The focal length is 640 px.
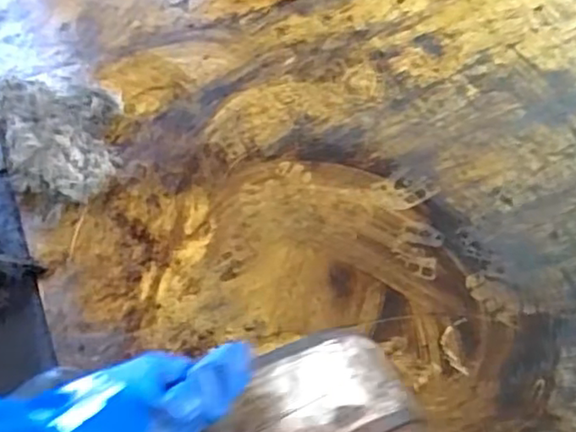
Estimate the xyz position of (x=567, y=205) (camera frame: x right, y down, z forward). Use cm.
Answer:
(38.3, -1.4, 85.8)

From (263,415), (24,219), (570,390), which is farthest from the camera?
(24,219)

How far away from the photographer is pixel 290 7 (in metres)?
1.172

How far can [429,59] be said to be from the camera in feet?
3.456

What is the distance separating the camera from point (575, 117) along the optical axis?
3.150 feet

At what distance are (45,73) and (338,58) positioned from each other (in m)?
0.483

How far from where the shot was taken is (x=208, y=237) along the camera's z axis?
2.860ft

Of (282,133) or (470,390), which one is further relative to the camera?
(282,133)

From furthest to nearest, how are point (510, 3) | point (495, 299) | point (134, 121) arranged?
1. point (510, 3)
2. point (134, 121)
3. point (495, 299)

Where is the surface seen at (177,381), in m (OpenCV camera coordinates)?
(-0.064, 0.097, 0.372)

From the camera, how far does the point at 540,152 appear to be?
3.008 feet

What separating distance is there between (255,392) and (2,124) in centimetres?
73.9

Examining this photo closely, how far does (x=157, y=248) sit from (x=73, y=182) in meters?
0.146

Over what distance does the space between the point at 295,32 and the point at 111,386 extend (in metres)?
0.865

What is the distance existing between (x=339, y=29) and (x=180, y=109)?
1.024 ft

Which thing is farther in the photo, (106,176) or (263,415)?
(106,176)

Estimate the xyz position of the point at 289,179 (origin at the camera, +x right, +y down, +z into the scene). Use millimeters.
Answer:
(3, -51, 922)

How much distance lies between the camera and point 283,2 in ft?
3.874

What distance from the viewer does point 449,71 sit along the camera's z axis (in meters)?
1.032

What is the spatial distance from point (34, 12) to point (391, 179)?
754 mm

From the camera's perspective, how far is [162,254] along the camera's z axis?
0.857 meters

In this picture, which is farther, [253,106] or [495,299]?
[253,106]

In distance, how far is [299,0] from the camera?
117.7 centimetres
